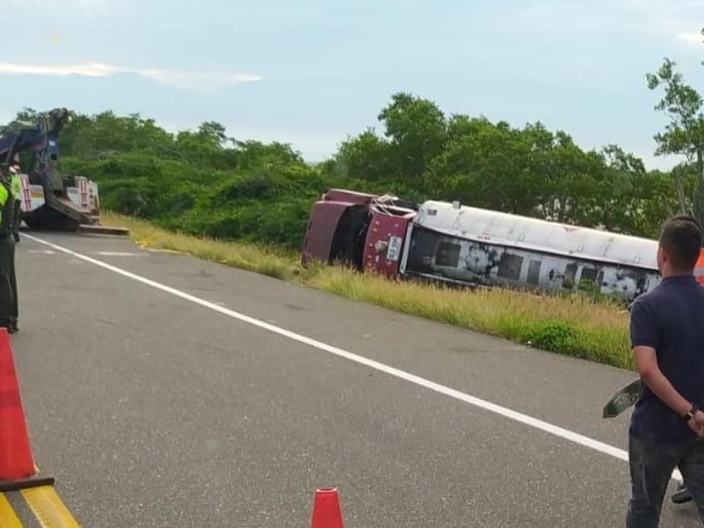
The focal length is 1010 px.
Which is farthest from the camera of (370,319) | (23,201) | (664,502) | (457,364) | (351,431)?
(23,201)

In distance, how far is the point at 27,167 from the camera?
27562 millimetres

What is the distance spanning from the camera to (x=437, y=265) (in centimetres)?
1854

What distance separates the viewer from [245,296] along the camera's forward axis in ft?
49.8

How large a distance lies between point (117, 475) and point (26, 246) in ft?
56.7

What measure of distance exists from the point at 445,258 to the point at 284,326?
6891mm

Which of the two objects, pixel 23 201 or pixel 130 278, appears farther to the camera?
pixel 23 201

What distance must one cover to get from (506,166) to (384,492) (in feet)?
95.8

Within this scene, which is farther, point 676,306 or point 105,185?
point 105,185

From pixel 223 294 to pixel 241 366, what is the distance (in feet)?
19.3

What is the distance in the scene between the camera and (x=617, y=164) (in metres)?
34.5

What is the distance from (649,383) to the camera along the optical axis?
416 cm

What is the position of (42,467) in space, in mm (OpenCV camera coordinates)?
(-1829, 1204, 5974)

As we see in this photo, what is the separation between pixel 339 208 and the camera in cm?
2020

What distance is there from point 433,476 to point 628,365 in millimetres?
5022

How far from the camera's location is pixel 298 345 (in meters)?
10.8

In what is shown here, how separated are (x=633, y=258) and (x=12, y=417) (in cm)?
1238

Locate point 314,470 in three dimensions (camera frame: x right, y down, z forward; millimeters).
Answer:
(-228, 1258, 6148)

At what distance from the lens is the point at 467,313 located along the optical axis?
13.2 meters

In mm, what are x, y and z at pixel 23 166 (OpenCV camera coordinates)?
(-8994, -2657, 27609)

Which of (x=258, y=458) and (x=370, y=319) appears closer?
(x=258, y=458)

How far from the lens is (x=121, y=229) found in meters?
28.4

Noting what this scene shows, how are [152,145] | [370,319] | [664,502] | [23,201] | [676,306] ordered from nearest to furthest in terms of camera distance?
[676,306] < [664,502] < [370,319] < [23,201] < [152,145]
